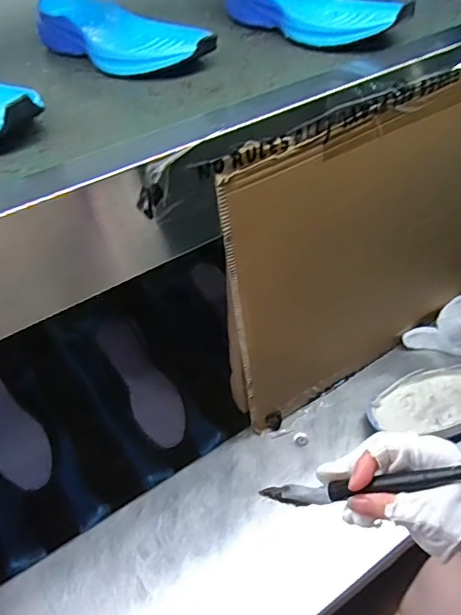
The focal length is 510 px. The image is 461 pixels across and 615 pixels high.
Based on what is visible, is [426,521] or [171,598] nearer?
[426,521]

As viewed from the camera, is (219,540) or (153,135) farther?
(219,540)

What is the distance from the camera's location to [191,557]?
0.58m

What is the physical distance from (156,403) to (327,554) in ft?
1.11

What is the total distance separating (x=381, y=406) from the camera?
0.68 metres

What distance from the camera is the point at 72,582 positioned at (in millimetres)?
566

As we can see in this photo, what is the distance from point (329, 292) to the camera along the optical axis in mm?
718

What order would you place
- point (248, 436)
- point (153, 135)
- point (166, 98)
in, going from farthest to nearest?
point (248, 436) > point (166, 98) > point (153, 135)

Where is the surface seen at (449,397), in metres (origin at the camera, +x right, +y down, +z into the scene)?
(0.308, 0.127, 0.697)

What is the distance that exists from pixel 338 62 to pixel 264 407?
409 millimetres

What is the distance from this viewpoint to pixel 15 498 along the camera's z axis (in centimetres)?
70.7

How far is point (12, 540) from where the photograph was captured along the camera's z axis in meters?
0.68

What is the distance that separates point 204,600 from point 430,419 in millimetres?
368

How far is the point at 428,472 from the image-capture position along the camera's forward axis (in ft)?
1.12

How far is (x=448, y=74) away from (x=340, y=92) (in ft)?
0.49

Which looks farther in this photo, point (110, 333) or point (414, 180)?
point (110, 333)

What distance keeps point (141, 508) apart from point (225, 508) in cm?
10.7

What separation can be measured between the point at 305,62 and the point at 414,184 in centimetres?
26.1

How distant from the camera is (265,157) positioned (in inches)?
17.45

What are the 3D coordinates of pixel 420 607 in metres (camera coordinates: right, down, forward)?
(0.235, 0.371, 0.599)

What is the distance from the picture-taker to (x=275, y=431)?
2.270ft

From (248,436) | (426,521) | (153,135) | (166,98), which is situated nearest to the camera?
(426,521)

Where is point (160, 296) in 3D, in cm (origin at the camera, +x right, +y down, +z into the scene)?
(-12.7, -1.9, 93.2)
